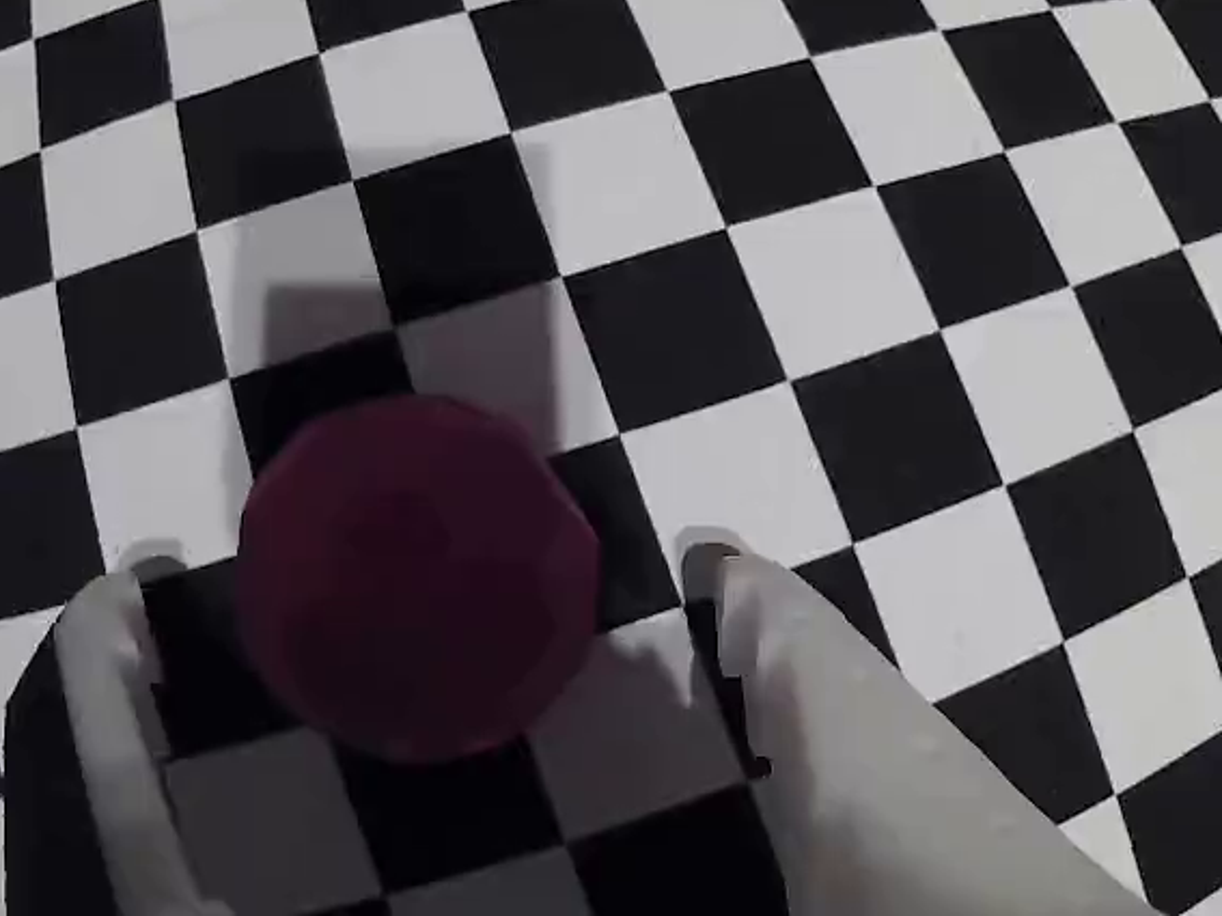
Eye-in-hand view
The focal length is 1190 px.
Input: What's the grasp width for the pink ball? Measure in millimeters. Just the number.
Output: 32
